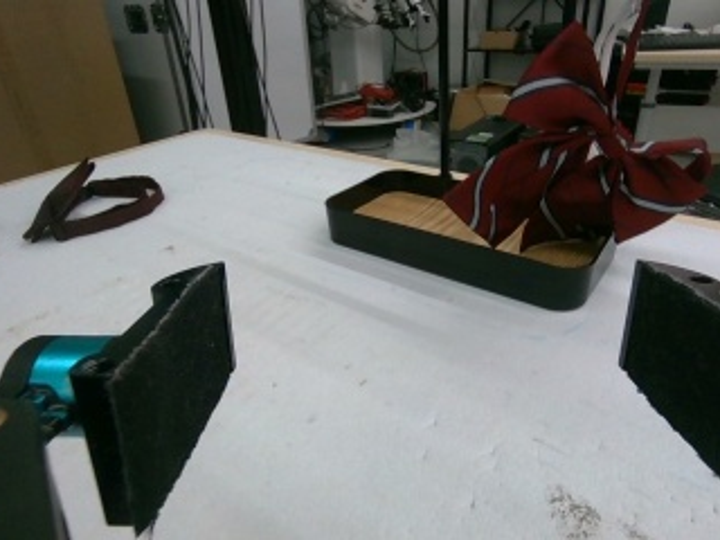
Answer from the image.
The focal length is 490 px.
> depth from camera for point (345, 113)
282.5 centimetres
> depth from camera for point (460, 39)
293.7 centimetres
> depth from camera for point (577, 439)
20.4 centimetres
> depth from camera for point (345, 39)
279.1 centimetres
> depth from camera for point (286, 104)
250.4 centimetres
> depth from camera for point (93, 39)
172.7 centimetres
